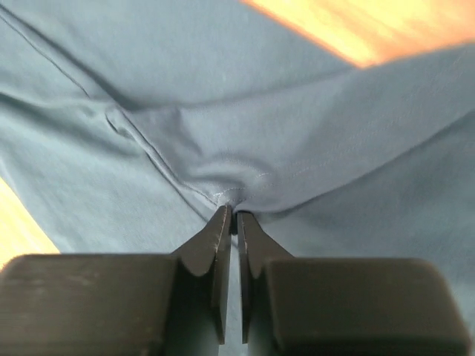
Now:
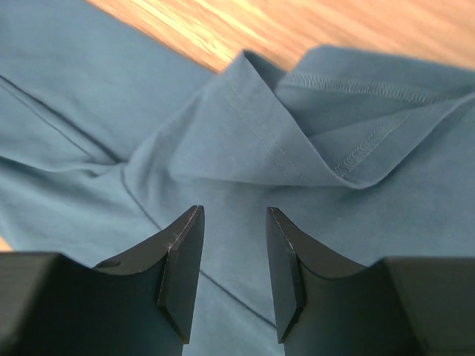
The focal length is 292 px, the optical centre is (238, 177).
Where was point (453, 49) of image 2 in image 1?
out of view
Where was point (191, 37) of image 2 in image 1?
out of view
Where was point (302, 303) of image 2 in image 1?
on the gripper
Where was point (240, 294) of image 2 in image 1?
hidden
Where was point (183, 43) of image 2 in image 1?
out of view
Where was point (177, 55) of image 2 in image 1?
out of view
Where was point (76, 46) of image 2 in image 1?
out of view
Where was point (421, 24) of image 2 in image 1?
out of view
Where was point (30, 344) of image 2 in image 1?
on the gripper
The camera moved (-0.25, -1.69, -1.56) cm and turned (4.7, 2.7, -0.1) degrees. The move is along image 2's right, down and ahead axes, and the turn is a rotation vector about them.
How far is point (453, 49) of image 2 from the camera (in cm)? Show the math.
In image 1: out of view, so can't triangulate
Depth: about 14.7 cm
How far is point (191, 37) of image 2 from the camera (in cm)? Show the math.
In image 1: out of view, so can't triangulate
Depth: about 19.4 cm
